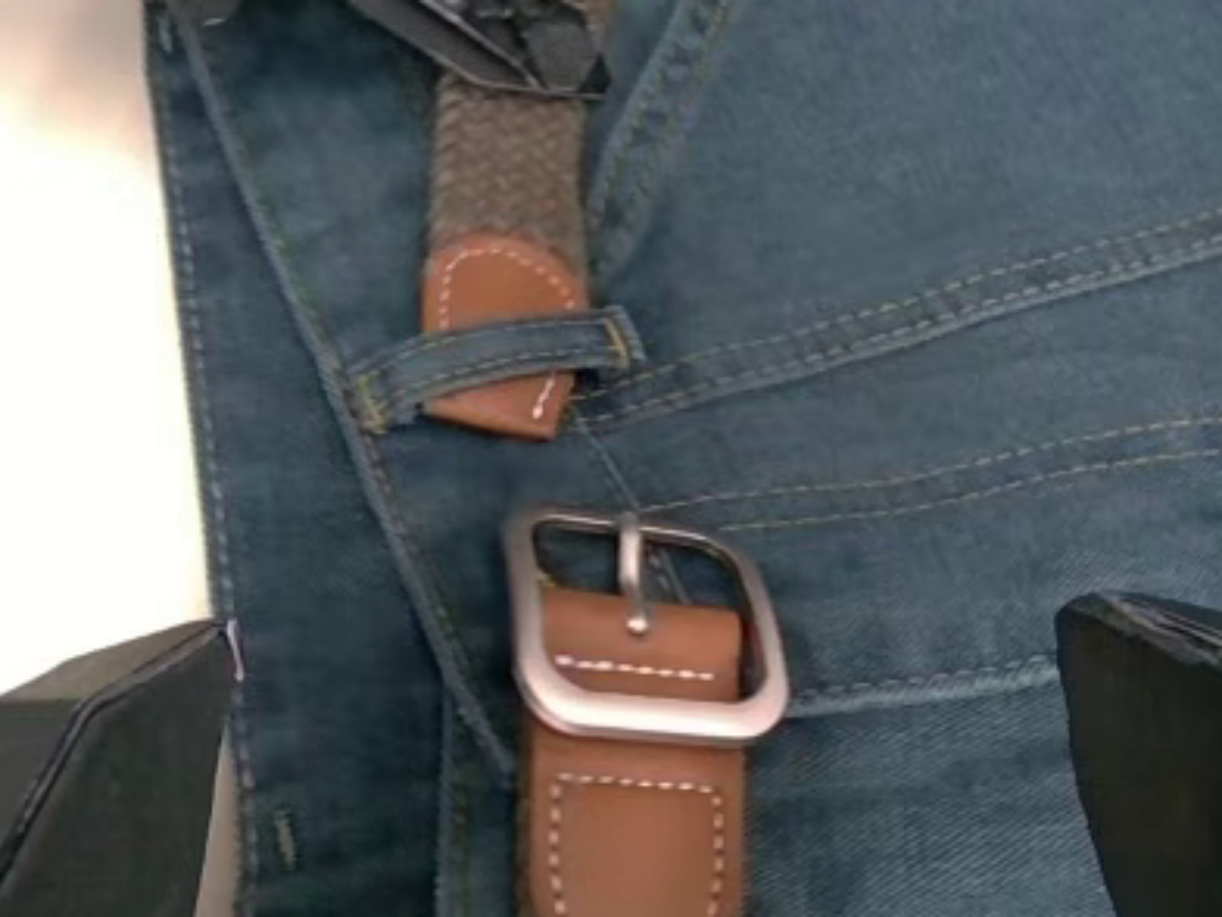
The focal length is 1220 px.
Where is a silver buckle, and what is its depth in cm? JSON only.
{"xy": [565, 706], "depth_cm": 16.7}
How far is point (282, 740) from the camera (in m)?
0.19
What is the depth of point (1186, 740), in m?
0.08
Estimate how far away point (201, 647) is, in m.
0.09
